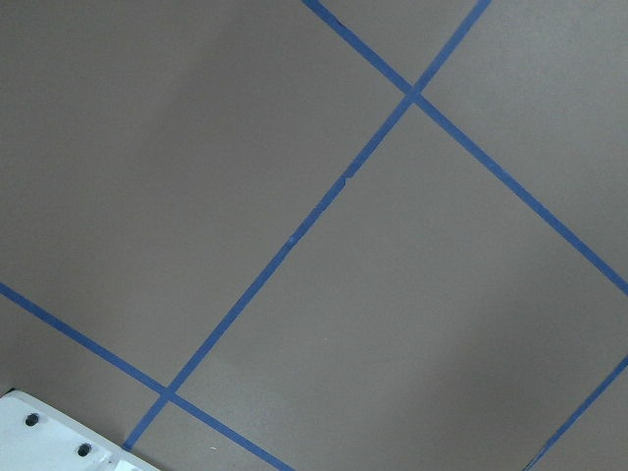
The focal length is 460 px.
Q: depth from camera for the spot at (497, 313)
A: 0.496 m.
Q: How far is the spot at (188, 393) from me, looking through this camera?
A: 0.480 m.
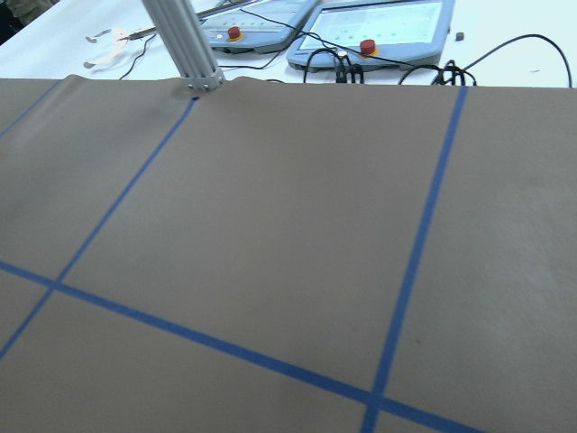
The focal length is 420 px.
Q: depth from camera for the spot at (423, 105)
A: 0.528 m.
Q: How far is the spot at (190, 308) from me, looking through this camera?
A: 0.427 m.
